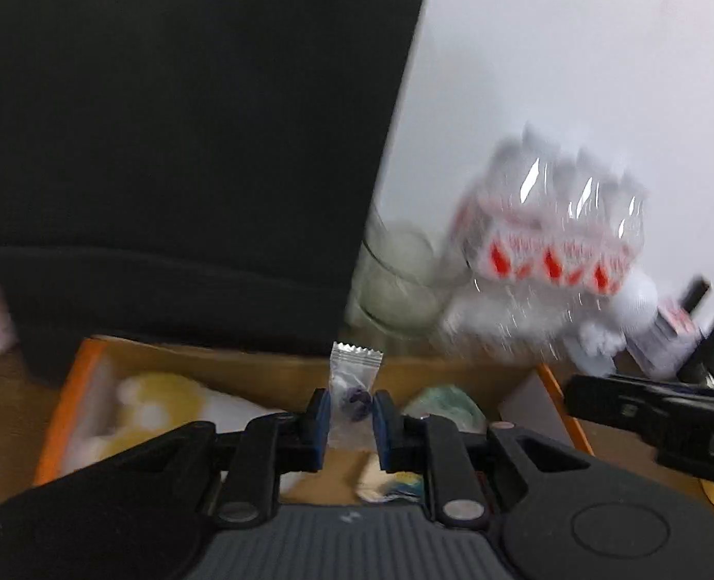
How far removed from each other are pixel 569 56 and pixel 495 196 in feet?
0.469

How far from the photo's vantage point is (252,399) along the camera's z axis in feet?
0.814

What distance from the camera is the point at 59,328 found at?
0.687 feet

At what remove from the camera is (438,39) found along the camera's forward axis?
0.759 ft

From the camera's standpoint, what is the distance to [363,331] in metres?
0.323

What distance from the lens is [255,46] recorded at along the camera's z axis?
0.139 meters

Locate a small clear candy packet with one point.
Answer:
(352, 390)

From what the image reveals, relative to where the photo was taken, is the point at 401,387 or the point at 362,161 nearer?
the point at 362,161

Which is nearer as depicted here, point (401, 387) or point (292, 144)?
point (292, 144)

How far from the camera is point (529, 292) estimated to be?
32.8cm

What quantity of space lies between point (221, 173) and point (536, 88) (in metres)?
0.251

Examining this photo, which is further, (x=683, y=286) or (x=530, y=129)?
(x=683, y=286)

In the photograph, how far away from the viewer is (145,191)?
0.172m

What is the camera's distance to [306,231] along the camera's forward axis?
0.192m

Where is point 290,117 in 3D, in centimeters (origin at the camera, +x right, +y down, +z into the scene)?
(-3.0, -7.7, 15.8)

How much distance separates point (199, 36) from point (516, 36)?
0.229 metres

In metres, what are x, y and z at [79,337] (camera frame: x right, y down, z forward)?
(-0.193, 0.032, 0.217)

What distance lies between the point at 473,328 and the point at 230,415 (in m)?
0.248
